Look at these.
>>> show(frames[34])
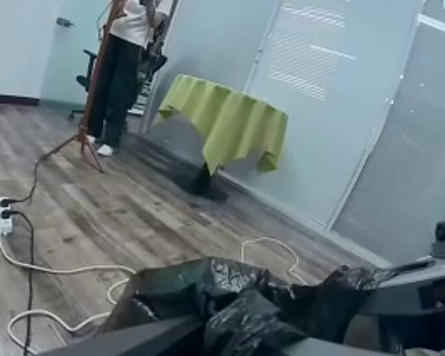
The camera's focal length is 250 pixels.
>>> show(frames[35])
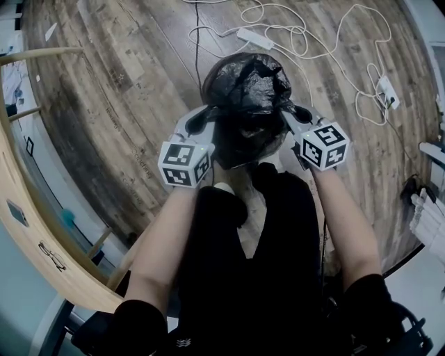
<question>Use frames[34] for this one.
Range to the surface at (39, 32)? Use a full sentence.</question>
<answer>The z-distance from the camera to the surface at (39, 32) is 7.0 feet.</answer>
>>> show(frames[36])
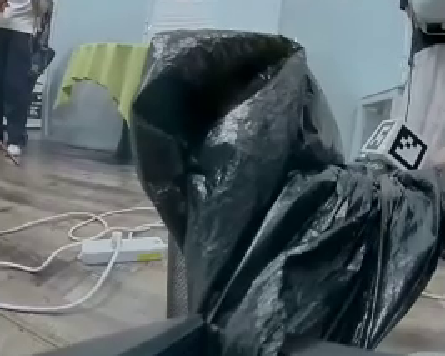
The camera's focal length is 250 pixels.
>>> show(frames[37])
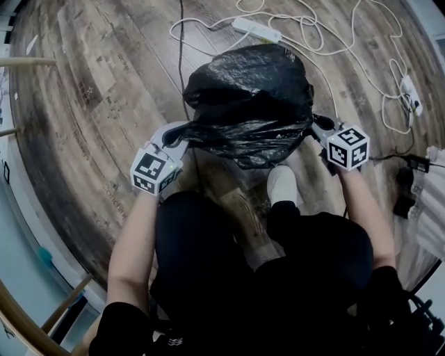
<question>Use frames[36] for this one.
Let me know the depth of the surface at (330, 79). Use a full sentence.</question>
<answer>Along the camera's viewing axis, the surface at (330, 79) is 6.3 feet out.</answer>
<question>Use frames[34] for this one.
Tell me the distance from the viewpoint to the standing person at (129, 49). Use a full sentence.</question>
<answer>The range from the camera to the standing person at (129, 49) is 5.6 feet.</answer>
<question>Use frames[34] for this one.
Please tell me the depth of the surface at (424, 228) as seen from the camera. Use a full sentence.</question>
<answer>The distance from the camera to the surface at (424, 228) is 5.1 feet.</answer>
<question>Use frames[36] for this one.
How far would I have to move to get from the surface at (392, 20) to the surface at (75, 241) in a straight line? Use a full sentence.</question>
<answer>From the surface at (392, 20) to the surface at (75, 241) it is 8.6 feet.</answer>
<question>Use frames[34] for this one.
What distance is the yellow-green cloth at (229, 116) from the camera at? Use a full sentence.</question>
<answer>Relative to the camera, the yellow-green cloth at (229, 116) sits at a depth of 4.6 feet.</answer>
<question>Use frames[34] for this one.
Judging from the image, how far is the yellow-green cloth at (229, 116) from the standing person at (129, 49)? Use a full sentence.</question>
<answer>The straight-line distance between the yellow-green cloth at (229, 116) and the standing person at (129, 49) is 3.3 feet.</answer>
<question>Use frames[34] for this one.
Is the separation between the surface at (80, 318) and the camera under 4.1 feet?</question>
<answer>Yes</answer>
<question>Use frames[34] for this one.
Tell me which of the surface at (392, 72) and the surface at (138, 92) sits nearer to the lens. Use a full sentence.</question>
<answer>Between the surface at (392, 72) and the surface at (138, 92), the one that comes first in depth is the surface at (392, 72).</answer>
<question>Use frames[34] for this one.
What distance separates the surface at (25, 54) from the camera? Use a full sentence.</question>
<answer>Judging by eye, the surface at (25, 54) is 7.0 feet from the camera.</answer>
